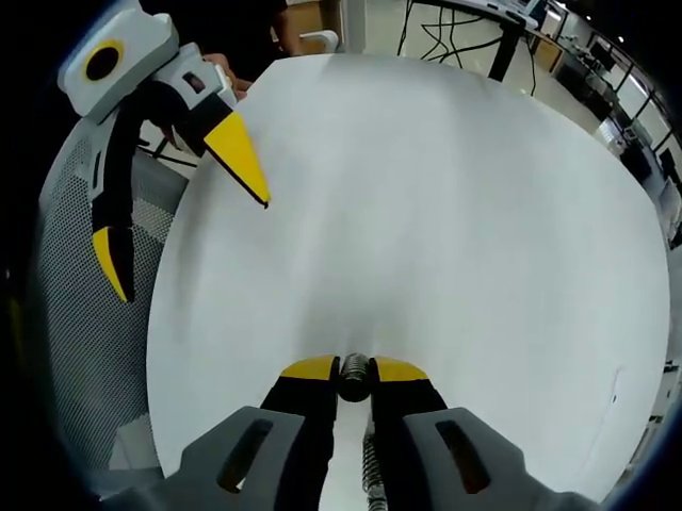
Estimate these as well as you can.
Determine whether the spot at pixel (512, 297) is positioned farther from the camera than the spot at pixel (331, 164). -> no
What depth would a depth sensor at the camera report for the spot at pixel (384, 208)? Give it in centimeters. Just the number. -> 16.9
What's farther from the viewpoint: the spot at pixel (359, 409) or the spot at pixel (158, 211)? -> spot at pixel (158, 211)
